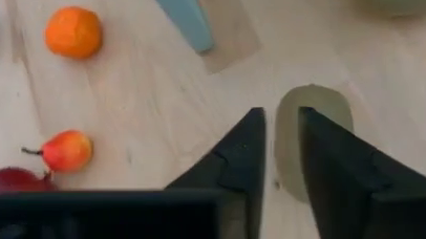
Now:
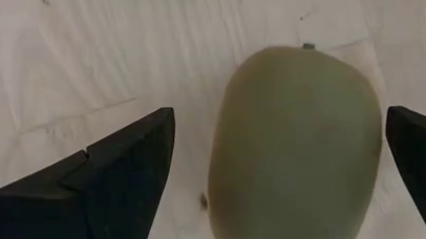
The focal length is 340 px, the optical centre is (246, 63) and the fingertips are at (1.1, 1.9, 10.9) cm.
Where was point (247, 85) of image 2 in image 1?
[284, 106]
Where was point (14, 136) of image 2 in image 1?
[174, 159]
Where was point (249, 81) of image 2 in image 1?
[286, 105]
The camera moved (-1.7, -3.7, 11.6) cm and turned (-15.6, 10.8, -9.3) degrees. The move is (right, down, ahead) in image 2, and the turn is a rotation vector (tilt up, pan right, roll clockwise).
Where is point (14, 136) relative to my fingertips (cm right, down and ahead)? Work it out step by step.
Match in image 1: (174, 159)
Lens distortion: small
With the camera's turn undone = (174, 159) rotated by (15.6, -10.8, 9.3) degrees = (99, 49)
Disparity in y = 49 - 136 = -87 px
Pixels from centre = 49 - 63 = -14 px
Depth = (focal length × move down - pixels from centre × move ahead) / disparity = (340 × (-3.7) - (-14) × 11.6) / (-87) = (-1258 - (-162.4)) / (-87) = -1095.6 / (-87) = 12.6 cm
Right of the camera = (x - centre x) × depth / focal length = (14 - 246) × 12.6 / 340 = -8.6 cm
Down from the camera = (y - centre y) × depth / focal length = (136 - 63) × 12.6 / 340 = 2.7 cm
Offset = (right, down, depth) - fingertips = (-8.6, 2.7, 12.6) - (1.1, 1.9, 10.9) = (-9.7, 0.8, 1.7) cm
Is that point where the fingertips would close? no
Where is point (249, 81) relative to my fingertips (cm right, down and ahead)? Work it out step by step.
Match in image 1: (286, 105)
Lens distortion: small
With the camera's turn undone = (286, 105) rotated by (15.6, -10.8, 9.3) degrees = (222, 13)
Disparity in y = 13 - 81 = -68 px
Pixels from centre = 13 - 63 = -50 px
Depth = (focal length × move down - pixels from centre × move ahead) / disparity = (340 × (-3.7) - (-50) × 11.6) / (-68) = (-1258 - (-580)) / (-68) = -678 / (-68) = 10.0 cm
Right of the camera = (x - centre x) × depth / focal length = (249 - 246) × 10.0 / 340 = 0.1 cm
Down from the camera = (y - centre y) × depth / focal length = (81 - 63) × 10.0 / 340 = 0.5 cm
Offset = (right, down, depth) - fingertips = (0.1, 0.5, 10.0) - (1.1, 1.9, 10.9) = (-1.0, -1.4, -0.9) cm
Is that point where the fingertips would close? maybe
